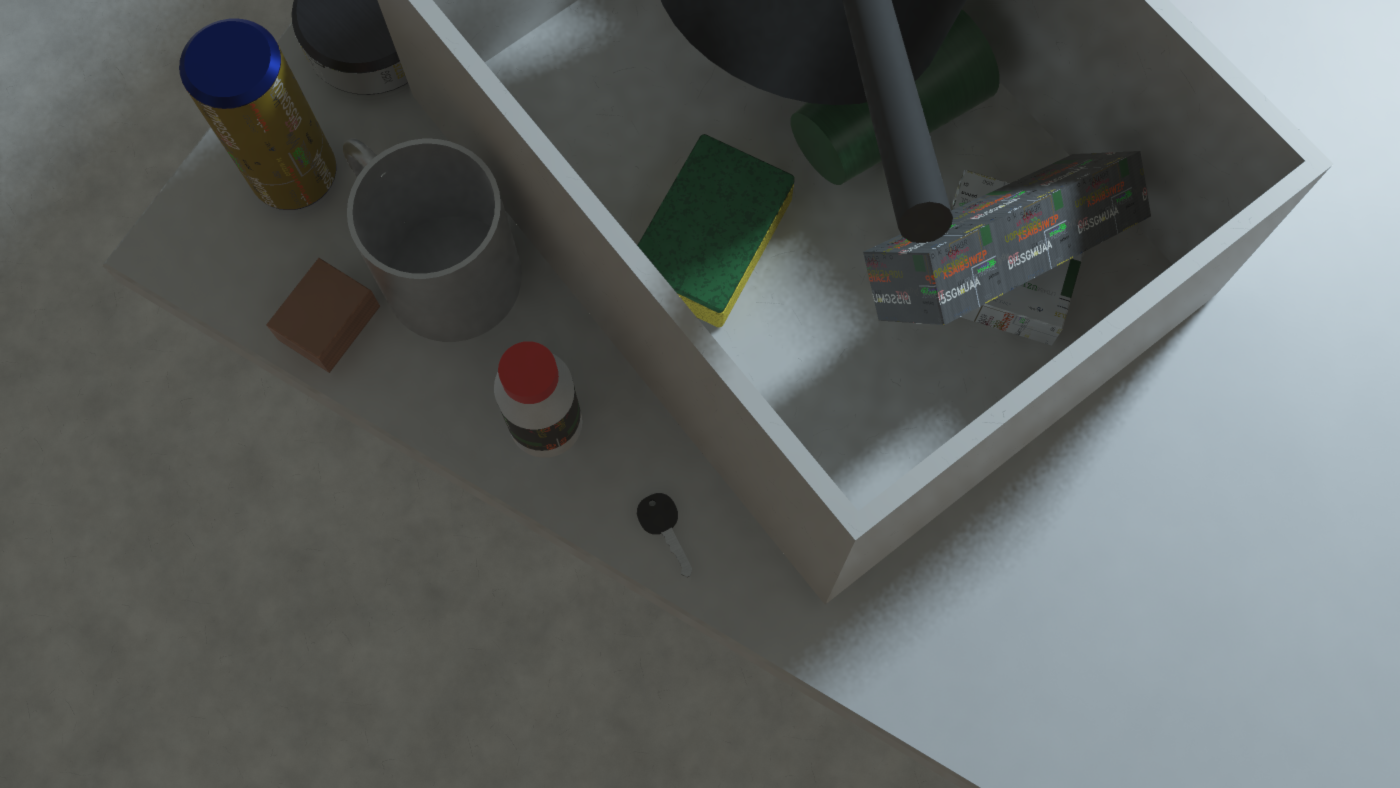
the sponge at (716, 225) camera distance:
85.8 centimeters
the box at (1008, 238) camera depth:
75.6 centimeters
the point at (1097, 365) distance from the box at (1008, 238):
7.8 centimeters
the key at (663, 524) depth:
83.6 centimeters
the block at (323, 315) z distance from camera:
84.8 centimeters
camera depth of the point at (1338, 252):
88.9 centimeters
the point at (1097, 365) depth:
75.1 centimeters
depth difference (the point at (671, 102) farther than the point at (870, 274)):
15.7 centimeters
